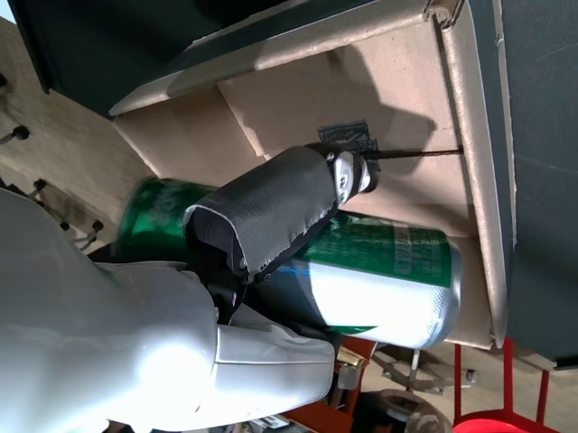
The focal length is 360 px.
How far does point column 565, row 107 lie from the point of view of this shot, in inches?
It's roughly 7.5 inches from the lens.

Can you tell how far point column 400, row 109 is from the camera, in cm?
That's 22.5 centimetres.

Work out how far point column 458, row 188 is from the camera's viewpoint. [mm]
Depth: 254 millimetres.

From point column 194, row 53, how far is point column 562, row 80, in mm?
About 202 millimetres apart.

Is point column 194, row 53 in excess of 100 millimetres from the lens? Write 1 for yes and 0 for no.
1

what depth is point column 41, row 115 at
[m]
Depth: 1.697 metres.

